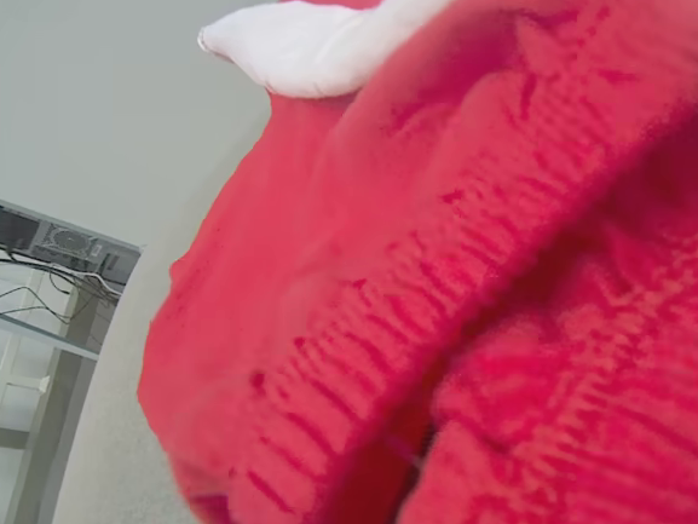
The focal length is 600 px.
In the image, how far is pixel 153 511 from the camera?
0.961 ft

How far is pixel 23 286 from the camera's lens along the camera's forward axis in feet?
5.72

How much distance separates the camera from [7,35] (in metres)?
0.83

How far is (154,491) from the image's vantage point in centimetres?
30.0

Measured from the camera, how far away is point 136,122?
0.95 meters

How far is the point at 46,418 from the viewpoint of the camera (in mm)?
1868

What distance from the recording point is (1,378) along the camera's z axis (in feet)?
6.33

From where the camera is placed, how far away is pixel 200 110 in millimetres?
895

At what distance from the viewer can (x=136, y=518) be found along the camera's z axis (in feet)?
1.03

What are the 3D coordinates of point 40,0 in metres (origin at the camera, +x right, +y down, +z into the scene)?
(-0.333, -0.287, 0.776)
